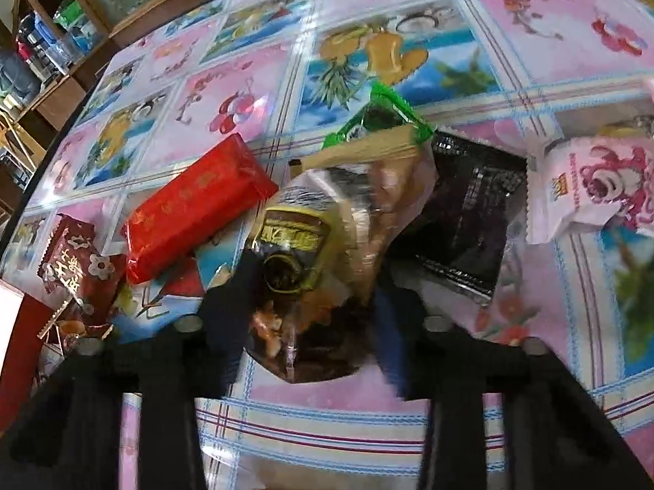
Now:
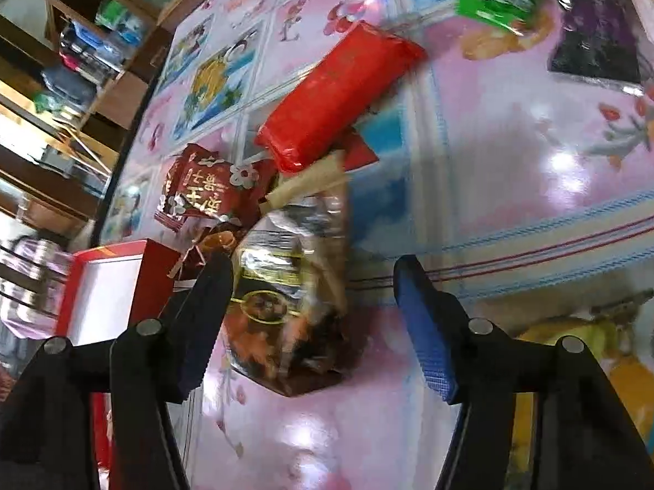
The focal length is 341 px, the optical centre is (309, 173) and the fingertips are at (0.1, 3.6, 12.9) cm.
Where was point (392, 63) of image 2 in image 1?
[238, 198]
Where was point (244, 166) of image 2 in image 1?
[103, 257]
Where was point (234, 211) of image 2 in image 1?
[89, 298]
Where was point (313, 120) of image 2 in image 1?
[158, 237]
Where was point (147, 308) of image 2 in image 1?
[19, 357]
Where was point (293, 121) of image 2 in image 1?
[144, 231]
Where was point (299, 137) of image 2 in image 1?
[142, 251]
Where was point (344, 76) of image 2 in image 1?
[194, 197]
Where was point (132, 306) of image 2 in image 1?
[7, 353]
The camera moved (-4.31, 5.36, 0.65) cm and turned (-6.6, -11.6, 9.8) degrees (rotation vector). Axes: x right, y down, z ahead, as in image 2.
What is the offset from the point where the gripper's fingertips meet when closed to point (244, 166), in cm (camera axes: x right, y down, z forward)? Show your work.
Same point in image 1: (103, 257)
Lens distortion: too large to triangulate
Estimated depth ~ 20.3 cm
Right of the camera = (x - centre x) * depth / focal length = (244 - 309) * 20.3 / 341 = -3.9 cm
Down from the camera = (y - centre y) * depth / focal length = (166 - 173) * 20.3 / 341 = -0.4 cm
From the fingertips = (right, down, depth) - fingertips = (-3.9, -0.4, 20.3) - (0.1, 3.6, 12.9) = (-4.0, -4.0, 7.4) cm
Between the fingers? no
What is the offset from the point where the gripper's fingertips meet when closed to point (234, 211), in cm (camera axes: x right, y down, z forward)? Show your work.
Same point in image 1: (89, 298)
Lens distortion: too large to triangulate
Estimated depth ~ 19.5 cm
Right of the camera = (x - centre x) * depth / focal length = (234 - 309) * 19.5 / 341 = -4.3 cm
Down from the camera = (y - centre y) * depth / focal length = (211 - 173) * 19.5 / 341 = 2.2 cm
From the fingertips = (right, down, depth) - fingertips = (-4.3, 2.2, 19.5) - (0.1, 3.6, 12.9) = (-4.4, -1.4, 6.6) cm
Between the fingers? no
